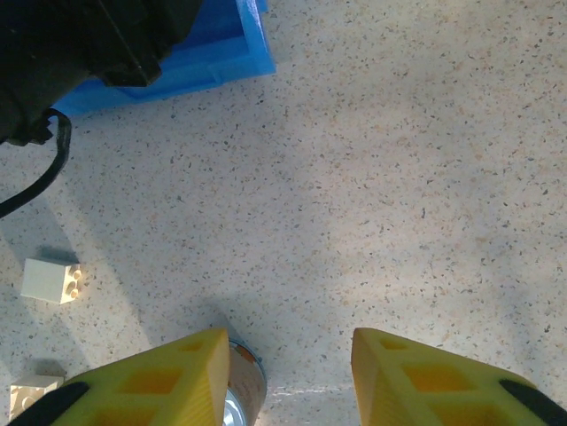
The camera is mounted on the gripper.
[INFO] the small white lego at (50, 280) horizontal side vs hand: left
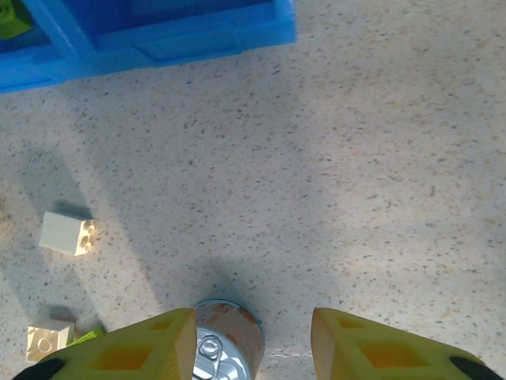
[INFO] the small white lego at (65, 233) horizontal side vs hand: left
